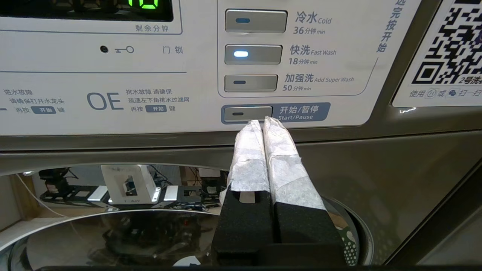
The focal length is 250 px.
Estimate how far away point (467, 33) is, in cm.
14.7
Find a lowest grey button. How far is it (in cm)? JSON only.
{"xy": [245, 20], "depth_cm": 11.7}
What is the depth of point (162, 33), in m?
0.12
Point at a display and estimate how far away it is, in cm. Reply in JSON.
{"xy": [116, 13], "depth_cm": 10.9}
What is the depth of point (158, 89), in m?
0.13
